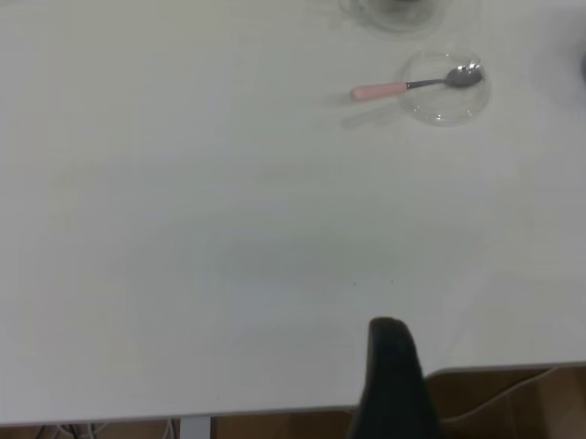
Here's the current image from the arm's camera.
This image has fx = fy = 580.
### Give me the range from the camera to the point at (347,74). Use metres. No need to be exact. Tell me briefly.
From the viewpoint of this photo, the point at (347,74) is 0.59 m away.

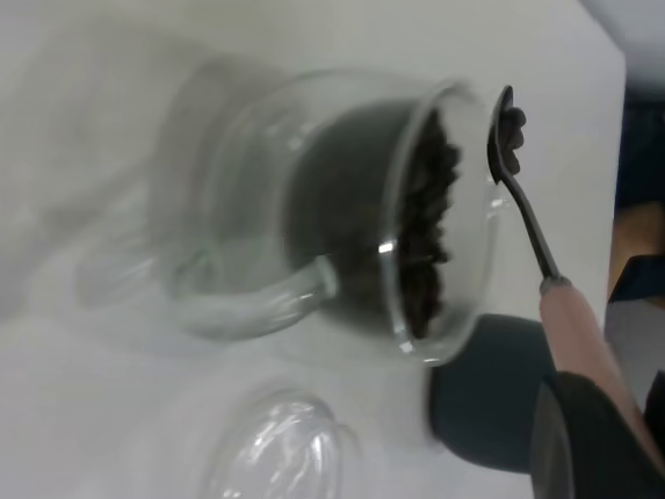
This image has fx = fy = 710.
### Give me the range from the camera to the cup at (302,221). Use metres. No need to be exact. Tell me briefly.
From the viewpoint of this photo, the cup at (302,221) is 0.24 m away.

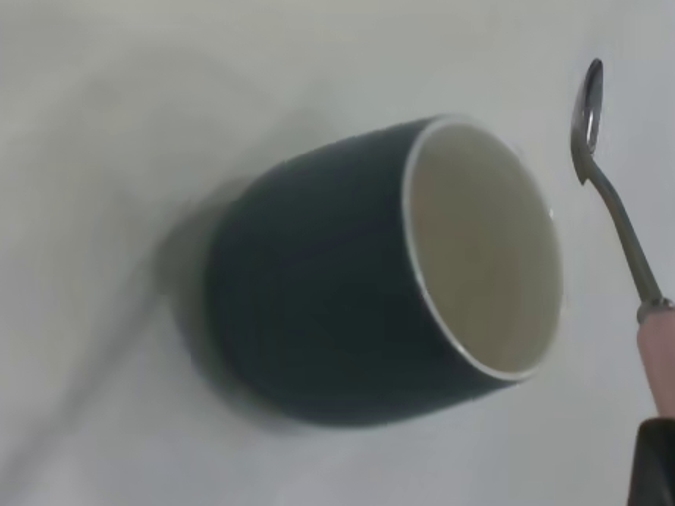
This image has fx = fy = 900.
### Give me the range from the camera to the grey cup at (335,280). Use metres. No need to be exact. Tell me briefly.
From the viewpoint of this photo, the grey cup at (335,280) is 0.25 m away.

